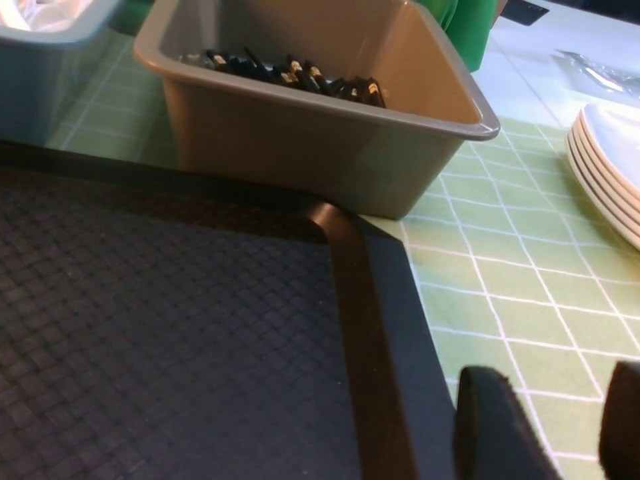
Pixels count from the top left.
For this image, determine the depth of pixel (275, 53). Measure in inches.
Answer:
24.0in
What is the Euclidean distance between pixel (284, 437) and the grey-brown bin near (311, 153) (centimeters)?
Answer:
18.8cm
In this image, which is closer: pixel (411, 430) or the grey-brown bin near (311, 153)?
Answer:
Pixel (411, 430)
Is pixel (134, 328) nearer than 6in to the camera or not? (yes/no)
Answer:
No
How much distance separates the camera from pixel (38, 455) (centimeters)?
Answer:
22.6cm
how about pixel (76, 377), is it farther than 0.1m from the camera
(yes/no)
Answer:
Yes
